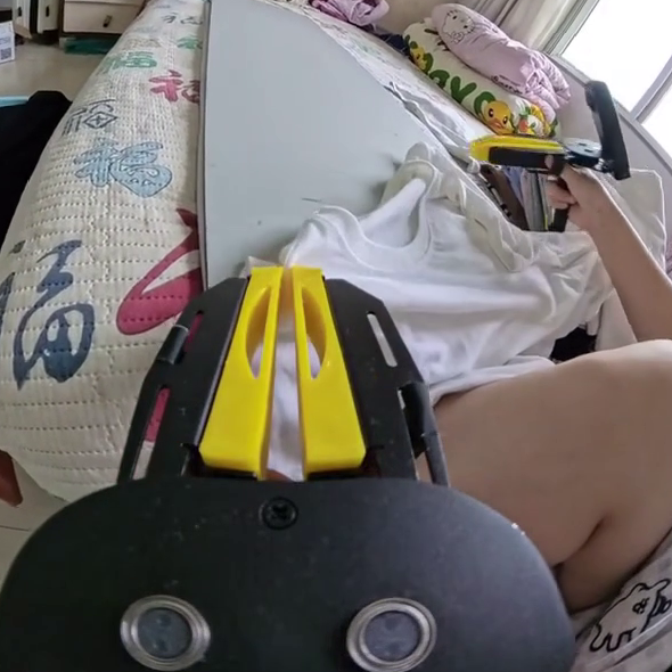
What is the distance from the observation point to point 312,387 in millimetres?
80

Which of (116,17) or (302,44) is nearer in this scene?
(302,44)

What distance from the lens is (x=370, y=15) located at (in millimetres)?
1272

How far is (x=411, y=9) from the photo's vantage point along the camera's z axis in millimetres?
1455

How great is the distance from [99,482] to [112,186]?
20.9cm

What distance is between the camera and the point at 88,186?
0.572 ft

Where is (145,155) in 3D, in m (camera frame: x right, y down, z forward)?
(-0.164, -0.150, 0.212)

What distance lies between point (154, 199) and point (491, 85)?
1.568m

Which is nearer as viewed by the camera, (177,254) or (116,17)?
(177,254)

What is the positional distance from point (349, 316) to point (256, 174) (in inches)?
8.40

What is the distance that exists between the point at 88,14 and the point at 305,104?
157.3cm

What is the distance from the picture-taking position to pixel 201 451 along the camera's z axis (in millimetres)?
65

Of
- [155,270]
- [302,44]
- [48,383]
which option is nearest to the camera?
[48,383]

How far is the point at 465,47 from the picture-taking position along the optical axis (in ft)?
3.559

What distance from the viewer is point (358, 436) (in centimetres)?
7.1

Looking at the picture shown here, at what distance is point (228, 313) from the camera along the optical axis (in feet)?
0.308

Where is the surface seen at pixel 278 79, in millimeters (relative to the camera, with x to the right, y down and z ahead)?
(-80, -397, 385)

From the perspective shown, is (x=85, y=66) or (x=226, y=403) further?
(x=85, y=66)

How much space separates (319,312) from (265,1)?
1.659 m

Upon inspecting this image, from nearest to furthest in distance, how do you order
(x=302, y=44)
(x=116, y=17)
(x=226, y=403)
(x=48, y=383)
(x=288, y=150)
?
1. (x=226, y=403)
2. (x=48, y=383)
3. (x=288, y=150)
4. (x=302, y=44)
5. (x=116, y=17)

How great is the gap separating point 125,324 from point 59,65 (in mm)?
1714

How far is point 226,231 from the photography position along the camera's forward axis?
0.206m

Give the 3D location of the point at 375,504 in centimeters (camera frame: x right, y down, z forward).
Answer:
(0.8, 3.1, 5.6)
